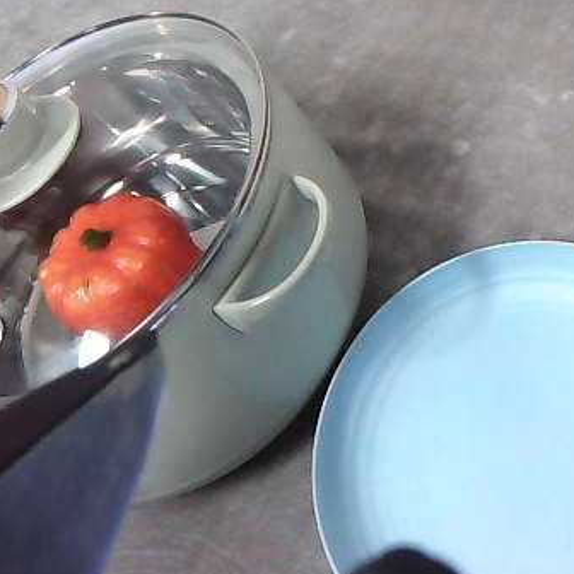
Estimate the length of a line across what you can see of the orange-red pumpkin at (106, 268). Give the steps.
True size ≈ 7.9 cm
Edge pixels: (55, 315), (171, 210)
Apparent size = √((171 - 55)² + (315 - 210)²) = 156 px
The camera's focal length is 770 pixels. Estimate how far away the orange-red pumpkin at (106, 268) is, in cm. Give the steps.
Depth = focal length × true size / apparent size = 770 × 7.9 / 156 = 39.0 cm
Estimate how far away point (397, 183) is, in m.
0.486
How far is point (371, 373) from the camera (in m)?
0.403
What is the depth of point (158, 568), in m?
0.402
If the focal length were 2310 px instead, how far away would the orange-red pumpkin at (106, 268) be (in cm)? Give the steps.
Depth = focal length × true size / apparent size = 2310 × 7.9 / 156 = 117.0 cm
